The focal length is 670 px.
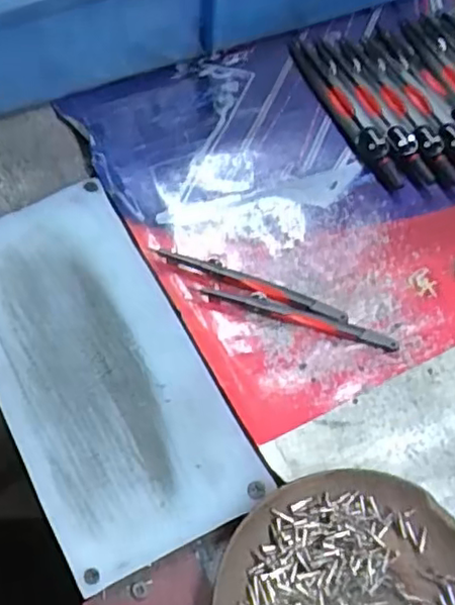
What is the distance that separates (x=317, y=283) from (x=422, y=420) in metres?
0.090

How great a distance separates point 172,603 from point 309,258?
0.622ft

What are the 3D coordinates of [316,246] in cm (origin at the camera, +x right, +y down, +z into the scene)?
(4.9, -3.0, 37.0)

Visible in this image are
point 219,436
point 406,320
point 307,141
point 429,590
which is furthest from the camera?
point 307,141

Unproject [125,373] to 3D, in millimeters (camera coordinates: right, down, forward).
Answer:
(-48, 34, 316)

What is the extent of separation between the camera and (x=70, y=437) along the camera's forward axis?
0.300 m

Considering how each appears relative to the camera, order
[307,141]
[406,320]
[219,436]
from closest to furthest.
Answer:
[219,436] → [406,320] → [307,141]

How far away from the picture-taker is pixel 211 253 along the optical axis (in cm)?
36.1

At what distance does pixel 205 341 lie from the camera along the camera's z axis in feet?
1.098

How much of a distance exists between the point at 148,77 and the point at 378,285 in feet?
0.630

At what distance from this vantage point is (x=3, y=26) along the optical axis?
0.342m

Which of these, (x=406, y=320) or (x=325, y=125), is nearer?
(x=406, y=320)

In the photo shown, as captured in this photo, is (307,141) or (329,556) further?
(307,141)

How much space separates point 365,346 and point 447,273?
0.071 m

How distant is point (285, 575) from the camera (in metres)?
0.271

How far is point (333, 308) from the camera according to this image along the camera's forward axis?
1.140 ft

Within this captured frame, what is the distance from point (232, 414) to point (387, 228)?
0.474 feet

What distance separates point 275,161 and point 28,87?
146 mm

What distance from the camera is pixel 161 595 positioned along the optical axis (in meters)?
0.273

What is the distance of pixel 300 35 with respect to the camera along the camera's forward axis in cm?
45.6

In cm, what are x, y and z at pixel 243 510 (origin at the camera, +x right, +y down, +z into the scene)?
(0.7, 9.2, 28.9)

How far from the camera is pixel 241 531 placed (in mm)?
277

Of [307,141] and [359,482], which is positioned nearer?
[359,482]
